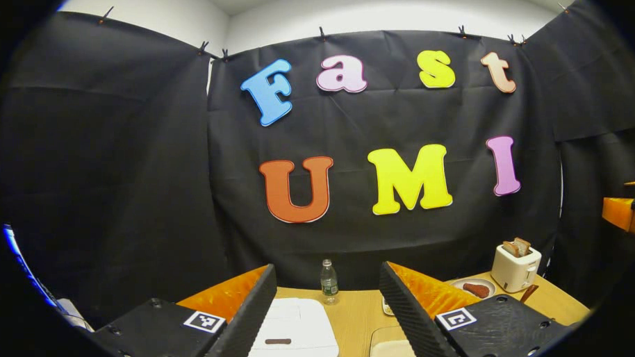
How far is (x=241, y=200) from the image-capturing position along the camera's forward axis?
91.7 cm

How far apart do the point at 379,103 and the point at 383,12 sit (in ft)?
2.327

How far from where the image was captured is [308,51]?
90.8 cm

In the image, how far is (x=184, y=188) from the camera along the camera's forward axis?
0.799 m

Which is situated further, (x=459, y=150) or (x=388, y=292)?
(x=459, y=150)

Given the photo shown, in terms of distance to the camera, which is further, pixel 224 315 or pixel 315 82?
pixel 315 82

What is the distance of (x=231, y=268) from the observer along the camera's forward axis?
3.031ft

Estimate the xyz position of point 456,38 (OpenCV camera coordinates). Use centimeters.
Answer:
(66.5, -77.3, 70.7)

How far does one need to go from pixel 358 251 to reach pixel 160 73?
1.168 m

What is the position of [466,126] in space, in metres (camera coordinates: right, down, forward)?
(0.602, -0.238, 0.728)

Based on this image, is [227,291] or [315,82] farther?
[315,82]

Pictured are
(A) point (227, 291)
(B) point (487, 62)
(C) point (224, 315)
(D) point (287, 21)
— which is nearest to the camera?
(C) point (224, 315)

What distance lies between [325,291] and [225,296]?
2.190 ft

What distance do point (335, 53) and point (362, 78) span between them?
8.60 inches

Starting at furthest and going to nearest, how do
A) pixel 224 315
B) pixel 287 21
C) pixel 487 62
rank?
1. pixel 287 21
2. pixel 487 62
3. pixel 224 315

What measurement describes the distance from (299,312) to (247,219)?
1.741ft

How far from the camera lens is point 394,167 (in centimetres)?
80.4

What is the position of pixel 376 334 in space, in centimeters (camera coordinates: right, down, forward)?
(15.1, 49.2, 45.0)

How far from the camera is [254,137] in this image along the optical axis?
939 mm

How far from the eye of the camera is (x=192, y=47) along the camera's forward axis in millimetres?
782

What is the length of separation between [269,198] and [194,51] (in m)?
0.908

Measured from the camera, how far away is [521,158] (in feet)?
2.124

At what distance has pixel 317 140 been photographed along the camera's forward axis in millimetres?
890
